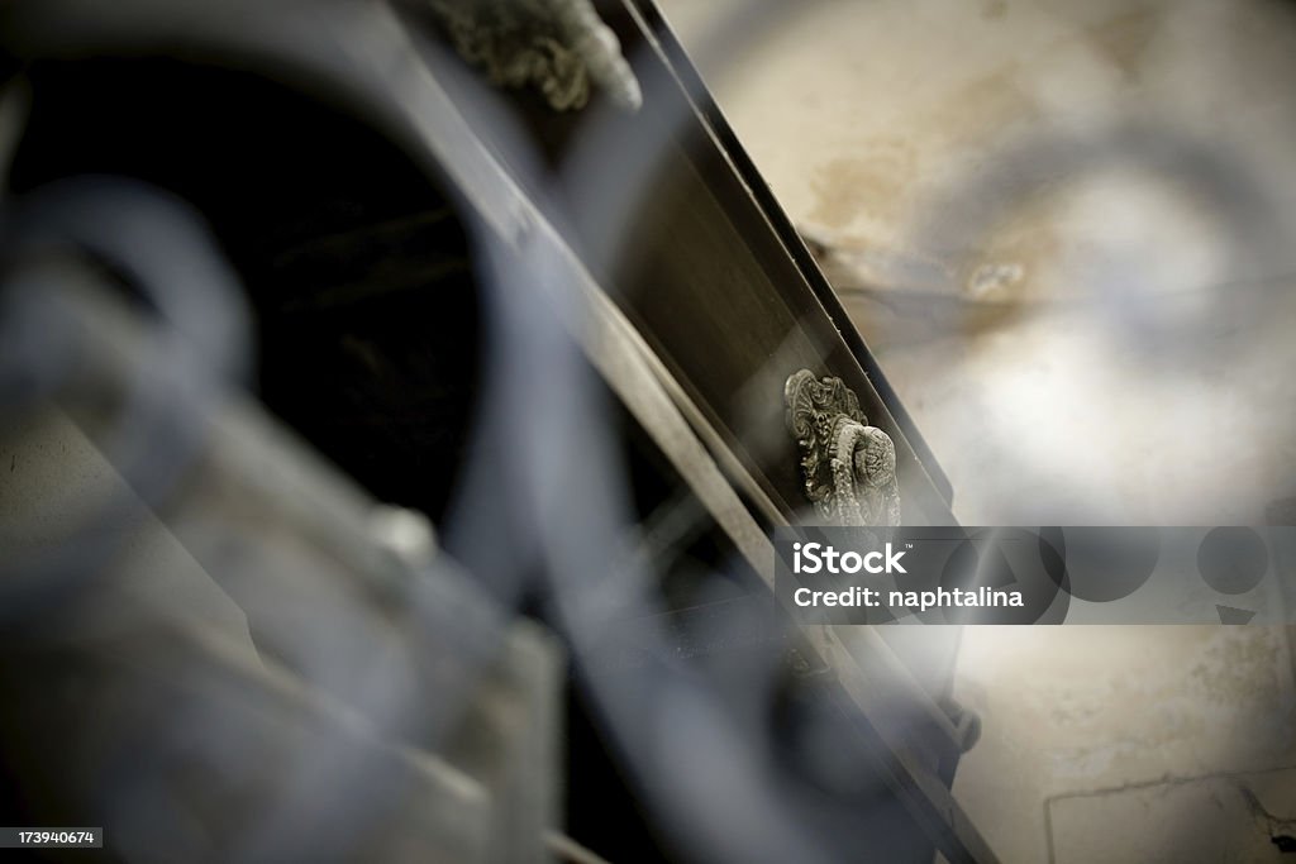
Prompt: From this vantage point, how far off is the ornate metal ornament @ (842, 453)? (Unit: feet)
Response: around 4.3 ft

